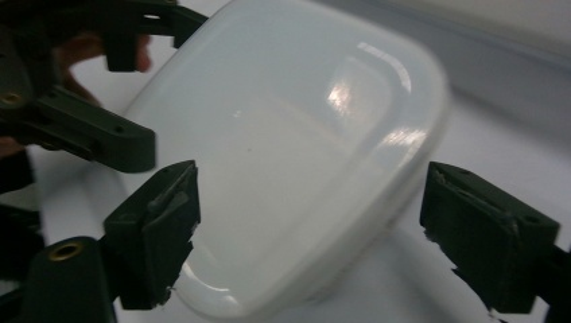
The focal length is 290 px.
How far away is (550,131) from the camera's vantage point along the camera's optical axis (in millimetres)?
137

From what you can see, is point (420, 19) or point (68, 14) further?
point (420, 19)

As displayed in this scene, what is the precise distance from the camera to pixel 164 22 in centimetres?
16.8

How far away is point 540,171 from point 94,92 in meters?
0.35

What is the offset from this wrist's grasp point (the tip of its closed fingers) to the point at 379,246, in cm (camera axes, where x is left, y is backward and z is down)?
(-3.6, -2.6, 3.4)

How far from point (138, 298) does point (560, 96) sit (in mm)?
194

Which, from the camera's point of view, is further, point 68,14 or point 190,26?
point 190,26

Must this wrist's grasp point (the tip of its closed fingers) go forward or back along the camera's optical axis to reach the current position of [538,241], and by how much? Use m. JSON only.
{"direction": "back", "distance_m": 0.051}

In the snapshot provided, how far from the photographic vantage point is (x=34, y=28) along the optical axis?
0.13m

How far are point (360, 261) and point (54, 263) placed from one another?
11.9 centimetres

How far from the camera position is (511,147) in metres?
0.14

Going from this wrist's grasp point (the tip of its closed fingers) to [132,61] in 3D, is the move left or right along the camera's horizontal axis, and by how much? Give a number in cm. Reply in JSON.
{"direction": "left", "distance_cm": 9.9}

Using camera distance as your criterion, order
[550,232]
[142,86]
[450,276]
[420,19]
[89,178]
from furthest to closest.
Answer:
1. [142,86]
2. [89,178]
3. [420,19]
4. [450,276]
5. [550,232]

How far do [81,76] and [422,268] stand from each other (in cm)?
36.3

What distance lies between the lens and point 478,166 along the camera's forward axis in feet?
0.46

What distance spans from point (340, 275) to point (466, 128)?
0.10 m

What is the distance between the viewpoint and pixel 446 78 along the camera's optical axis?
6.55 inches

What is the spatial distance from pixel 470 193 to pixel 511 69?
0.12 m

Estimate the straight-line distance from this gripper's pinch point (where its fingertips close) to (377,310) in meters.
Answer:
0.07

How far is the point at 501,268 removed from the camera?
64 millimetres

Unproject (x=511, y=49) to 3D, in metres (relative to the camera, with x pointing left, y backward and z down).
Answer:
(-0.122, -0.156, -0.060)

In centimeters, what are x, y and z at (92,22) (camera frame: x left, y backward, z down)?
(10.1, -15.1, -7.3)

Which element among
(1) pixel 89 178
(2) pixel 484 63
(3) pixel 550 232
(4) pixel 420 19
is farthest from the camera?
(1) pixel 89 178

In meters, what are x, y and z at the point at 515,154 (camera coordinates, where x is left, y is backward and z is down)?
(-0.109, -0.137, -0.003)

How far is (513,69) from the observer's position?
156 mm

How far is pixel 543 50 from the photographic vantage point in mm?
144

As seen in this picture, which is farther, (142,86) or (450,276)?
(142,86)
